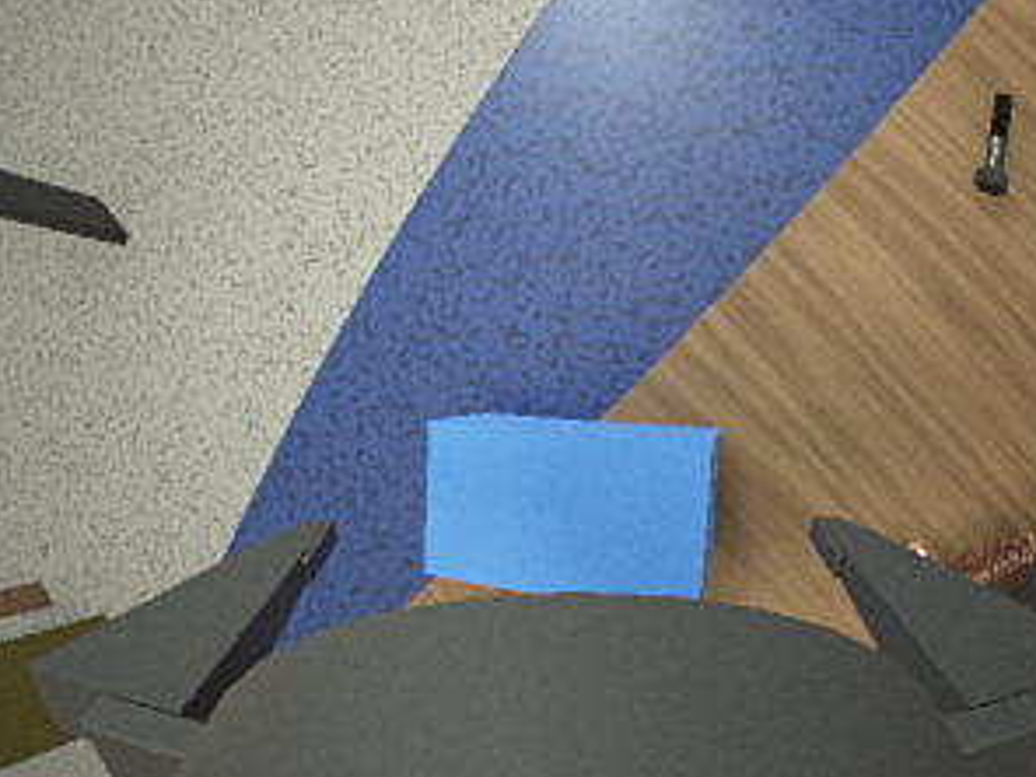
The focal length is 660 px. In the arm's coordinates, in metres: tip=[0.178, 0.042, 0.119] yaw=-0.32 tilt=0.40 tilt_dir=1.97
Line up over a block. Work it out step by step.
Block: pixel (572, 505)
Spot straight below the gripper: (614, 501)
Error right in the picture ≈ -0.010 m
Error up in the picture ≈ -0.002 m
Picture right, in the arm's axes = (cos(yaw), sin(yaw)) = (cos(-0.32), sin(-0.32)) = (0.949, -0.315)
Picture up, in the arm's axes = (-sin(yaw), cos(yaw)) = (0.315, 0.949)
Move = error right * picture right + error up * picture up = -0.010 * (0.949, -0.315) + (-0.002) * (0.315, 0.949) = (-0.010, 0.001) m
Goal = tip + move = (0.178, 0.042) + (-0.010, 0.001) = (0.168, 0.043) m
Distance to move = sqrt((-0.010)^2 + 0.001^2) = 0.010 m
Lined up already (within 0.02 m)? 0.010 < 0.02, so yes
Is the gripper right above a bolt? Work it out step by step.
Bolt: pixel (995, 148)
Spot straight below the gripper: (614, 501)
Error right in the picture ≈ 0.103 m
Error up in the picture ≈ 0.086 m
Picture right, in the arm's axes = (cos(yaw), sin(yaw)) = (cos(-0.32), sin(-0.32)) = (0.949, -0.315)
Picture up, in the arm's axes = (-sin(yaw), cos(yaw)) = (0.315, 0.949)
Move = error right * picture right + error up * picture up = 0.103 * (0.949, -0.315) + 0.086 * (0.315, 0.949) = (0.125, 0.049) m
Goal = tip + move = (0.178, 0.042) + (0.125, 0.049) = (0.303, 0.091) m
Distance to move = sqrt(0.125^2 + 0.049^2) = 0.134 m
Lined up (within 0.02 m)? 0.134 >= 0.02, so no
